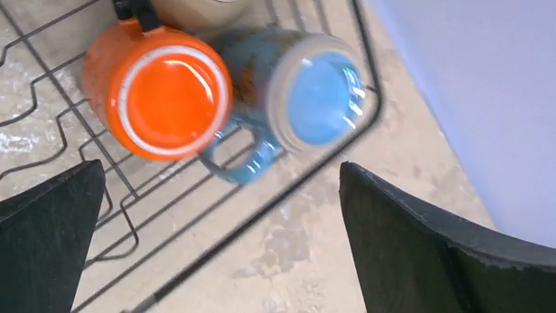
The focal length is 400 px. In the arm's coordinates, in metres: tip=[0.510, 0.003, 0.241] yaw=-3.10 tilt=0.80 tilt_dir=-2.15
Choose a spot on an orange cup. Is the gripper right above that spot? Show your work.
Orange cup: at (155, 76)
Where the gripper would land: (136, 110)
Error right in the picture ≈ 0.013 m
Error up in the picture ≈ 0.020 m
Picture right, in the arm's axes = (cos(yaw), sin(yaw)) = (cos(-3.10), sin(-3.10)) = (-0.999, -0.042)
Picture up, in the arm's axes = (-sin(yaw), cos(yaw)) = (0.042, -0.999)
Move = error right × picture right + error up × picture up = 0.013 × (-0.999, -0.042) + 0.020 × (0.042, -0.999) = (-0.012, -0.021) m
Goal = tip + move = (0.510, 0.003) + (-0.012, -0.021) = (0.498, -0.018) m
Length of the move = √((-0.012)² + (-0.021)²) = 0.024 m
Lined up (within 0.02 m)? 0.024 ≥ 0.02, so no
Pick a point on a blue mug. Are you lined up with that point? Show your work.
Blue mug: at (298, 101)
Where the gripper would land: (136, 110)
Error right in the picture ≈ 0.095 m
Error up in the picture ≈ 0.002 m
Picture right, in the arm's axes = (cos(yaw), sin(yaw)) = (cos(-3.10), sin(-3.10)) = (-0.999, -0.042)
Picture up, in the arm's axes = (-sin(yaw), cos(yaw)) = (0.042, -0.999)
Move = error right × picture right + error up × picture up = 0.095 × (-0.999, -0.042) + 0.002 × (0.042, -0.999) = (-0.095, -0.006) m
Goal = tip + move = (0.510, 0.003) + (-0.095, -0.006) = (0.415, -0.003) m
Length of the move = √((-0.095)² + (-0.006)²) = 0.095 m
Lined up (within 0.02 m)? 0.095 ≥ 0.02, so no
